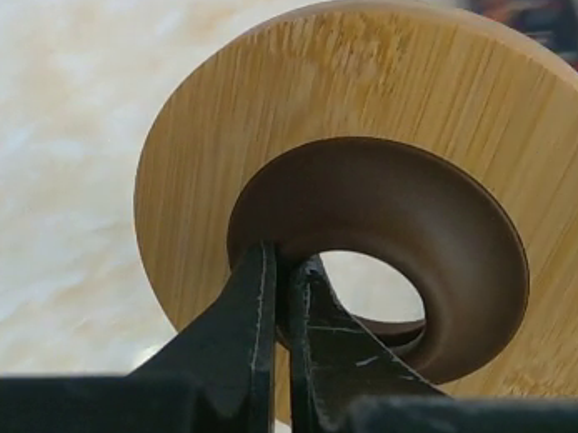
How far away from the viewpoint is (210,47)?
18.55 inches

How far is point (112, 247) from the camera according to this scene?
1.289 feet

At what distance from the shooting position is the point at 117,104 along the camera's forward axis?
16.48 inches

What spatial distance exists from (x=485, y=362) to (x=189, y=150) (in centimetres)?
7.7

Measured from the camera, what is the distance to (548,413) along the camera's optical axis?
34 millimetres

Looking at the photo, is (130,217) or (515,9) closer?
(130,217)

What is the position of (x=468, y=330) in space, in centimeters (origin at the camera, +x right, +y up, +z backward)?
(3.7, -2.3, -13.4)

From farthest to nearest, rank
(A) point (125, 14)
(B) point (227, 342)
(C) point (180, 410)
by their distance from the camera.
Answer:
(A) point (125, 14) → (B) point (227, 342) → (C) point (180, 410)

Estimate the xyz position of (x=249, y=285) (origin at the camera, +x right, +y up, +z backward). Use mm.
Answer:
(-7, -12, -117)

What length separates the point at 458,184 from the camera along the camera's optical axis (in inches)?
4.85

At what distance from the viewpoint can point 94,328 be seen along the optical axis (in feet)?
1.230

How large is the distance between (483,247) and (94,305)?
0.297m

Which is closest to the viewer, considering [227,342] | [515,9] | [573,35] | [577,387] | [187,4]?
[227,342]

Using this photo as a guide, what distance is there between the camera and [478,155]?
12.0 cm

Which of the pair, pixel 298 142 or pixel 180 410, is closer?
pixel 180 410

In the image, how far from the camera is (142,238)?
6.03 inches

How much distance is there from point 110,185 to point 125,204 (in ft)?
0.048

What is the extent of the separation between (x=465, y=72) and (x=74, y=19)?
1.187ft

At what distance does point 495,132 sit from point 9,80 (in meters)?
0.342

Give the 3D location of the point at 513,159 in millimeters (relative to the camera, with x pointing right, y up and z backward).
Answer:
(41, 11, -119)

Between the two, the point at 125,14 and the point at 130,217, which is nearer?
the point at 130,217

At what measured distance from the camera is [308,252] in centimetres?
13.9

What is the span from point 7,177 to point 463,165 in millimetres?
314
